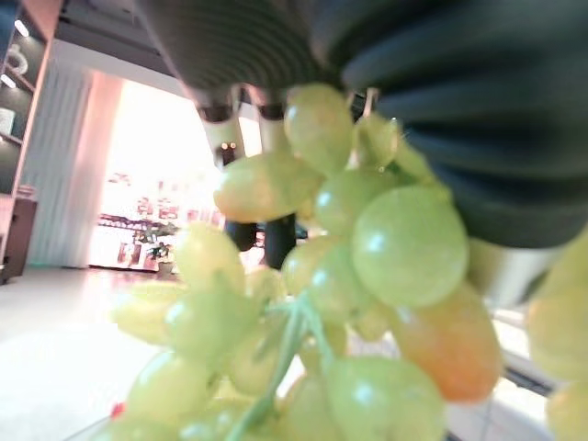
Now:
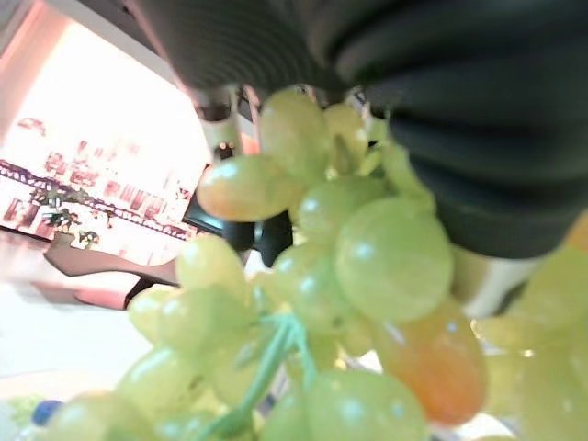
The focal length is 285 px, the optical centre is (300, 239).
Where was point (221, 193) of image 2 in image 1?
moved
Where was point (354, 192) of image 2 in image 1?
moved
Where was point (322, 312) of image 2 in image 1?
moved
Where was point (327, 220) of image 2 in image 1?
moved
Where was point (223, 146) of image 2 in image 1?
on the gripper
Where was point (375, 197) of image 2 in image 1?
moved
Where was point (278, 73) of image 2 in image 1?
on the gripper
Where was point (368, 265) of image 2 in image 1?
moved
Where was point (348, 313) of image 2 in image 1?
moved
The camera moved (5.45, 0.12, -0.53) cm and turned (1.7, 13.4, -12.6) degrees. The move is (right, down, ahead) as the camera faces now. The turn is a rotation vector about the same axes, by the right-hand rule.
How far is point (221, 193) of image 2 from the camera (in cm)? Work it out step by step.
Match in image 1: it moved, so can't triangulate
Estimated depth ≈ 7.9 cm
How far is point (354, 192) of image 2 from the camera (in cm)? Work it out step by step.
Match in image 1: it moved, so can't triangulate
Estimated depth ≈ 6.8 cm
